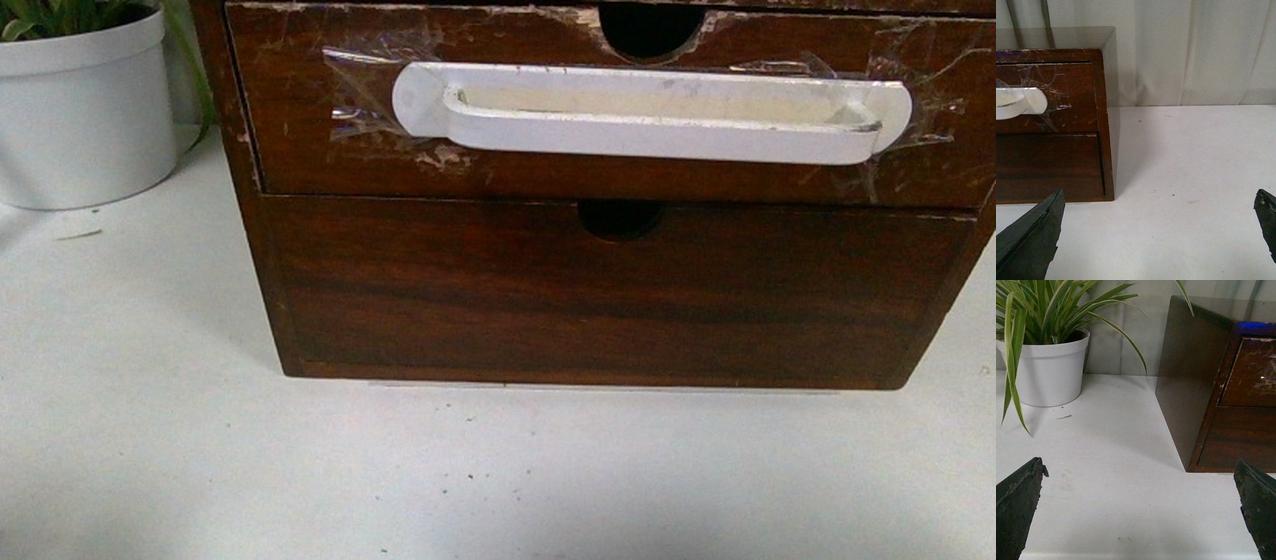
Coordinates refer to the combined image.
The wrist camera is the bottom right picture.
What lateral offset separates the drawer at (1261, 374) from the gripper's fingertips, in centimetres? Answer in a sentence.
To be in line with the drawer at (1261, 374), the fingertips should slide 14.8 centimetres to the right.
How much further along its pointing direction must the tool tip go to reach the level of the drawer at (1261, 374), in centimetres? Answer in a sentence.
The remaining forward travel before the fingers are even with the drawer at (1261, 374) is 16.3 centimetres.
